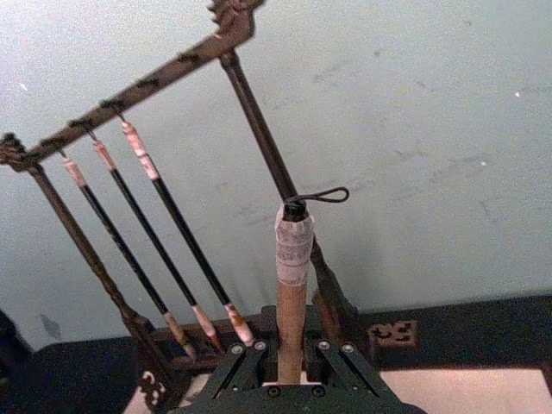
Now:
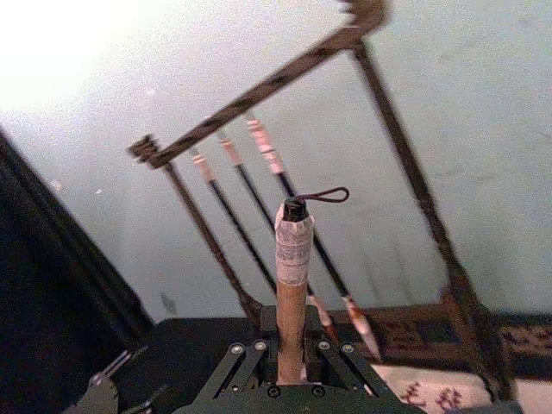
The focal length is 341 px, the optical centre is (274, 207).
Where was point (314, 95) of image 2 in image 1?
[201, 103]
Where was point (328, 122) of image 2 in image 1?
[216, 132]
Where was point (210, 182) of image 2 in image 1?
[82, 187]
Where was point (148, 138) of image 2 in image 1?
[11, 137]
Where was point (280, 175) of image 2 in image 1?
[157, 182]
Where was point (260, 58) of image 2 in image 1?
[146, 61]
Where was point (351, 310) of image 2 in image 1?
[233, 318]
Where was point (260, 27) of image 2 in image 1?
[145, 29]
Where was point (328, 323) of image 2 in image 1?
[212, 333]
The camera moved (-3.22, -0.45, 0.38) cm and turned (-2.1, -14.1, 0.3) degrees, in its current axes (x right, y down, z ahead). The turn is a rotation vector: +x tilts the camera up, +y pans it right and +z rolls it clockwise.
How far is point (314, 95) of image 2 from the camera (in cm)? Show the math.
Match in image 1: (201, 103)
Lens distortion: small
Without the rotation = (201, 103) rotated by (2.1, 14.1, -0.3) degrees = (285, 92)
Disparity in x = 285 − 314 = -29 px
Pixels from centre = 285 − 274 = 11 px
Depth = (focal length × move right − pixels from centre × move ahead) ÷ disparity = (341 × (-3.22) − 11 × 0.38) ÷ (-29) = (-1098.02 − 4.18) ÷ (-29) = -1102.2 ÷ (-29) = 38.0 cm
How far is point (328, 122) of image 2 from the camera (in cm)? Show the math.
Match in image 1: (216, 132)
Lens distortion: small
Without the rotation = (216, 132) rotated by (2.1, 14.1, -0.3) degrees = (300, 120)
Disparity in x = 300 − 328 = -28 px
Pixels from centre = 300 − 274 = 26 px
Depth = (focal length × move right − pixels from centre × move ahead) ÷ disparity = (341 × (-3.22) − 26 × 0.38) ÷ (-28) = (-1098.02 − 9.88) ÷ (-28) = -1107.9 ÷ (-28) = 39.6 cm
